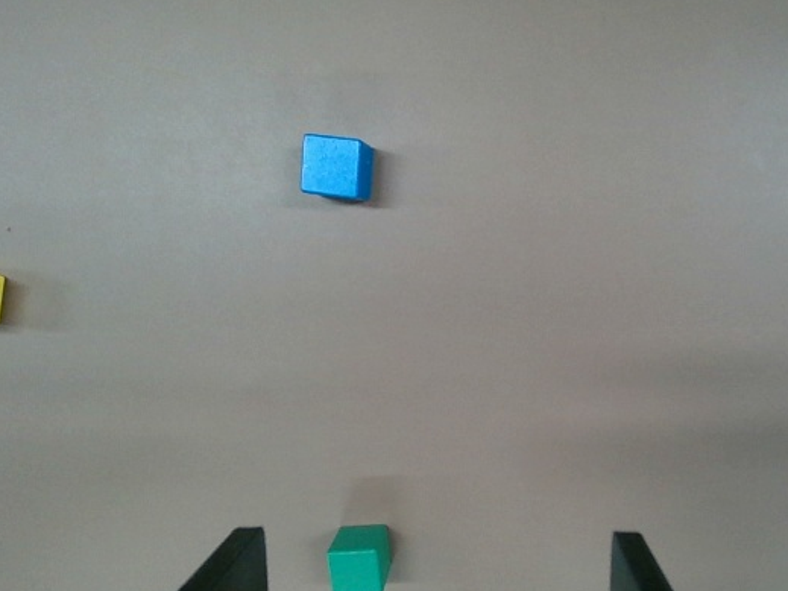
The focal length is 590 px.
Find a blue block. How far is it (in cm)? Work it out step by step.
Location: (336, 163)
Edge pixels: (334, 199), (339, 136)
Size in pixels = sqrt((339 - 334)**2 + (199 - 136)**2) = 63 px
Actual size ~ 5.1 cm
Depth = focal length * actual size / size in pixels = 590 * 5.1 / 63 = 47.8 cm
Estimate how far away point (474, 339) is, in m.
0.565
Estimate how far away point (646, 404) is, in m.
0.569
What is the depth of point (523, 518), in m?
0.591
